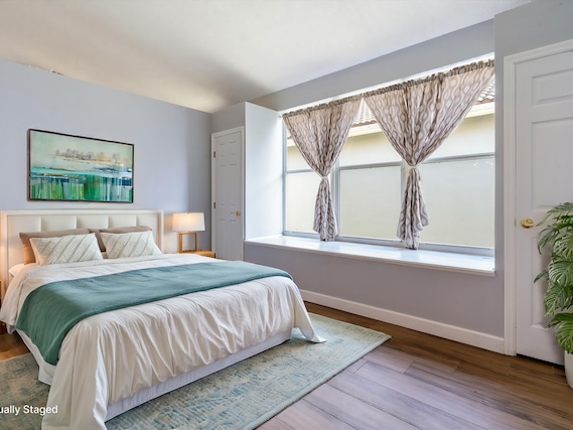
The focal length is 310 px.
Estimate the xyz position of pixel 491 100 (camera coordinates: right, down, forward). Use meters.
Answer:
(1.92, -1.08, 2.86)

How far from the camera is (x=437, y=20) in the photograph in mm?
2848

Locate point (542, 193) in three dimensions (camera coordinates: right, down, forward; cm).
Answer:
(188, -16, 225)

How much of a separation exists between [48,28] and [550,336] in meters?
5.34

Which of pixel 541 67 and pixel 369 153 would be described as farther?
pixel 369 153

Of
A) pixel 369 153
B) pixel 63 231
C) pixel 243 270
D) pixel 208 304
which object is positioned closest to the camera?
pixel 208 304

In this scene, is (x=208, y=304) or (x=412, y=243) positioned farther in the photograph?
(x=412, y=243)

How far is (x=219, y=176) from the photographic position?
4708mm

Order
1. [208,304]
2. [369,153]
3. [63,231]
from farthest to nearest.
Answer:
[369,153] → [63,231] → [208,304]

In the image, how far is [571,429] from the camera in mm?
1589

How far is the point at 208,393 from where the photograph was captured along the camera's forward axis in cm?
190

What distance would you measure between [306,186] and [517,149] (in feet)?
8.55

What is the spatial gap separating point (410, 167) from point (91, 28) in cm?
367

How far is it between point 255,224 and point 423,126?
8.14ft

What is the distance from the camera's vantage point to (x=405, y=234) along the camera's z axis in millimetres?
3322

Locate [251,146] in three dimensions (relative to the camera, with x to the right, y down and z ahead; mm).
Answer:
(-498, -968, 4334)

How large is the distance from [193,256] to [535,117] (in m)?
3.36

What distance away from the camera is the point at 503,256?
2400 mm

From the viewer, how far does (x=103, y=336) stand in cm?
158

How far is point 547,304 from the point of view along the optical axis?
1.96 m

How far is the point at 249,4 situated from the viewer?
2812 millimetres

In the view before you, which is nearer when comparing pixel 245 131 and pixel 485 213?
pixel 485 213

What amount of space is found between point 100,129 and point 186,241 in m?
1.81
